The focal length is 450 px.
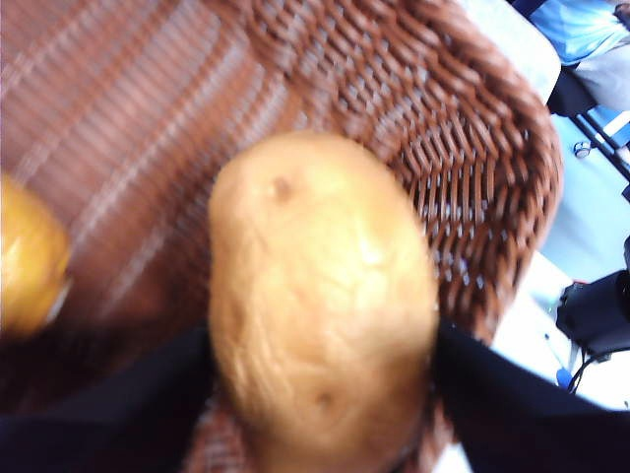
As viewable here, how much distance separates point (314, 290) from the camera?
0.10m

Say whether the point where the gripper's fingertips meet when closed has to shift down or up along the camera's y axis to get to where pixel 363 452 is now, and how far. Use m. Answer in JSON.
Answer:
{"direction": "down", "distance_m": 0.024}

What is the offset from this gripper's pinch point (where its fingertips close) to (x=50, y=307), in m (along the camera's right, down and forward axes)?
(-0.097, -0.002, 0.028)

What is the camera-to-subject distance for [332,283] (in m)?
0.10

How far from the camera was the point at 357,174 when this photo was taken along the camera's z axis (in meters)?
0.11

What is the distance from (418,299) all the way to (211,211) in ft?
0.18

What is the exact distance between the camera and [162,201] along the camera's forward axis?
21.9 cm

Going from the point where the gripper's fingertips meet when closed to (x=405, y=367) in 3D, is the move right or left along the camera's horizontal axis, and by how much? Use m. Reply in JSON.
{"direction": "right", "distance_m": 0.020}

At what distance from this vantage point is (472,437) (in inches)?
4.23

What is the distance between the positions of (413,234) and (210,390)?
0.07 meters

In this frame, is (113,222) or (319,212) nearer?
(319,212)

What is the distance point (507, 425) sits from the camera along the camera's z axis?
9.1 centimetres

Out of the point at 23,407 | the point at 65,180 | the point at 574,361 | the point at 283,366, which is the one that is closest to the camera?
the point at 283,366

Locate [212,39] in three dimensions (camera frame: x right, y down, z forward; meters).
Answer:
(-0.057, -0.102, 0.232)

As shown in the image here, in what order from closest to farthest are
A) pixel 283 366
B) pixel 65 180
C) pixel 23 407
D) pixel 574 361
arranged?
pixel 283 366 < pixel 23 407 < pixel 65 180 < pixel 574 361

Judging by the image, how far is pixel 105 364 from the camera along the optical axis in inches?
7.58

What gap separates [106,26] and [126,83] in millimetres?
28

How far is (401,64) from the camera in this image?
217 millimetres

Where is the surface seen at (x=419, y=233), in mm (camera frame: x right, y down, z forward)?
(26, -1, 118)

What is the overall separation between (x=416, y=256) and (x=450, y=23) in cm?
13.4

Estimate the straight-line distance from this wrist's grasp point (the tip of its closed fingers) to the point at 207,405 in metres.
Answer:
0.04

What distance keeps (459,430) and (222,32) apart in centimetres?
21.5

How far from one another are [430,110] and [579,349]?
0.965ft

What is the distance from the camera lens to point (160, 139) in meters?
0.22

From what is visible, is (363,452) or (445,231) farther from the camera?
(445,231)

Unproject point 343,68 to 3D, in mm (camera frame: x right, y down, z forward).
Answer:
(11, -88, 233)

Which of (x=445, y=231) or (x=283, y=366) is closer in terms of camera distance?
(x=283, y=366)
